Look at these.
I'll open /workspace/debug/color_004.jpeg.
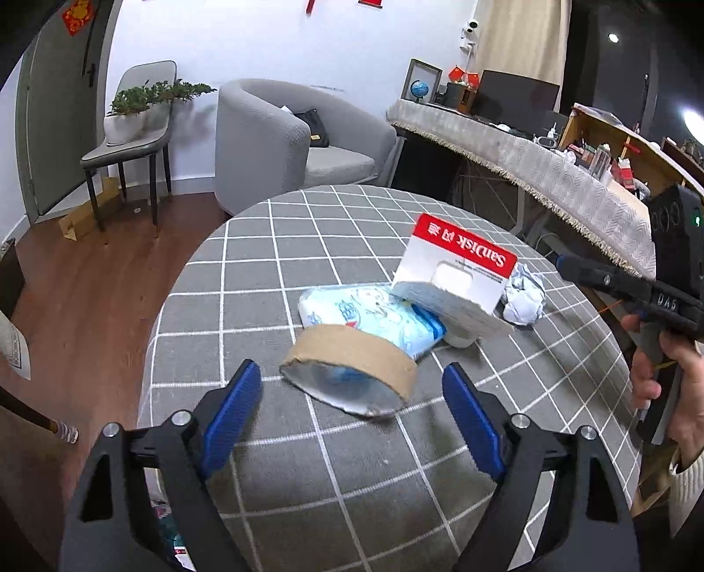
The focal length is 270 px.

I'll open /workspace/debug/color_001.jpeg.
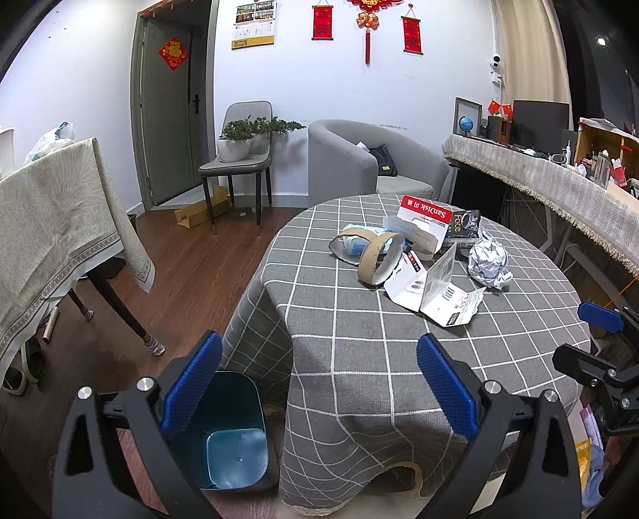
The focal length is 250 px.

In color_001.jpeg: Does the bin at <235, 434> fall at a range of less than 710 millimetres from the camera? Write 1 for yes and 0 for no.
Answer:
1
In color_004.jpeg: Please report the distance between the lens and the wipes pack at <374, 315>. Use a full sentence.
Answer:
In camera coordinates, the wipes pack at <374, 315> has a depth of 142 millimetres.
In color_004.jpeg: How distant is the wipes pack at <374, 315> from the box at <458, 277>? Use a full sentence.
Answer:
The distance from the box at <458, 277> to the wipes pack at <374, 315> is 72 millimetres.
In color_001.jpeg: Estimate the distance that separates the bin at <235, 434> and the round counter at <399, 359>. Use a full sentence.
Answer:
The distance of the bin at <235, 434> from the round counter at <399, 359> is about 569 millimetres.
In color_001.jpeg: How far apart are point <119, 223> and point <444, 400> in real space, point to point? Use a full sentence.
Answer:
Point <444, 400> lies at a distance from point <119, 223> of about 657 millimetres.
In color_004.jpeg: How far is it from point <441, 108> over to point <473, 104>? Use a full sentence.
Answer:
The 3D distance between point <441, 108> and point <473, 104> comes to 458 millimetres.
